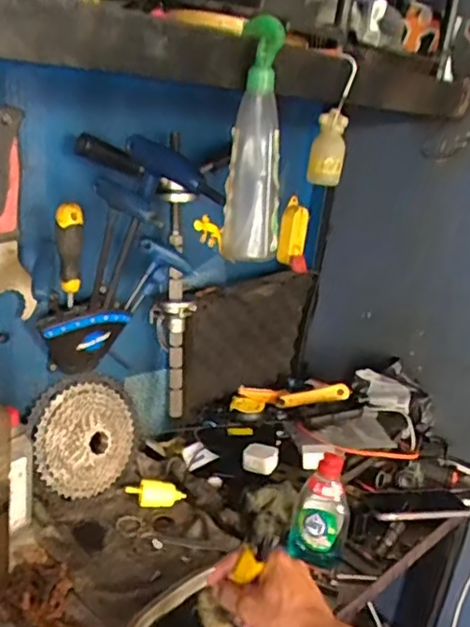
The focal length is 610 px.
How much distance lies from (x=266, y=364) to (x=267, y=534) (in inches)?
16.17

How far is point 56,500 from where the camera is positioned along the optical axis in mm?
831

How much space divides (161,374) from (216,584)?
1.344ft

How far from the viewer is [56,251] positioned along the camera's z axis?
2.432 ft

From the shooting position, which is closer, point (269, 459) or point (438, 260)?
point (269, 459)

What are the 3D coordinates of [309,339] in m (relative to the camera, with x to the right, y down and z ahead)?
(0.158, 0.056, 1.307)

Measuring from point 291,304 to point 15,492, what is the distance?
58.3cm

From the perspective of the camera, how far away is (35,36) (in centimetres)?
46.1

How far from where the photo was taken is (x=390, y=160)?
3.371 ft

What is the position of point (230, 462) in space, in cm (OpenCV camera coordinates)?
(-0.7, 23.4, 95.7)

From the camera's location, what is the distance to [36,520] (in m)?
0.82

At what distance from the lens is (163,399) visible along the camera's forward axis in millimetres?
991

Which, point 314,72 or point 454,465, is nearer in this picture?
point 314,72

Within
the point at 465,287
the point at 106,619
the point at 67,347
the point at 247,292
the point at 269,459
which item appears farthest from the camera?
the point at 465,287

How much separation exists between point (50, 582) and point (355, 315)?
73.3cm

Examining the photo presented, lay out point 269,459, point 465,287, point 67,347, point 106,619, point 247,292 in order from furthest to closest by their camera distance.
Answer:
1. point 465,287
2. point 247,292
3. point 269,459
4. point 67,347
5. point 106,619

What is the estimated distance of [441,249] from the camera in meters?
1.10

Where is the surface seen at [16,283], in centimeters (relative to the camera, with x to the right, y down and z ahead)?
(-26.6, -3.6, 73.8)

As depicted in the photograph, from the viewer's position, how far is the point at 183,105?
791 mm

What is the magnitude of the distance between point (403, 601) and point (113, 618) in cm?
75.9

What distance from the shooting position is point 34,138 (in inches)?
28.68

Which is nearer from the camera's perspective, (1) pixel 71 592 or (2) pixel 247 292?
(1) pixel 71 592

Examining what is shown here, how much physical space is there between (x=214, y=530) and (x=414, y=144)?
66.6cm
